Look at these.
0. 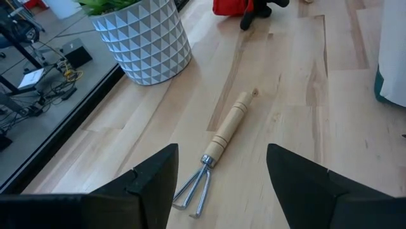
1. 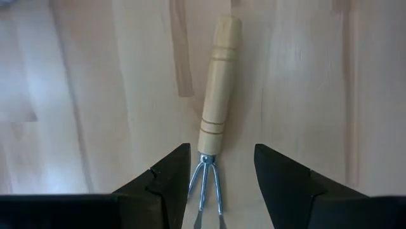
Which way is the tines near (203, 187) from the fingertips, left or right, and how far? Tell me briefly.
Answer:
1.1 centimeters left or so.
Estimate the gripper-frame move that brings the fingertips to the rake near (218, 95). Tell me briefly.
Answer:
Looks like 0.1 centimeters left, 2.2 centimeters up and 3.5 centimeters forward.
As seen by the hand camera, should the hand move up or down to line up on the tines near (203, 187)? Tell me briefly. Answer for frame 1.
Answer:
Needs to go down.
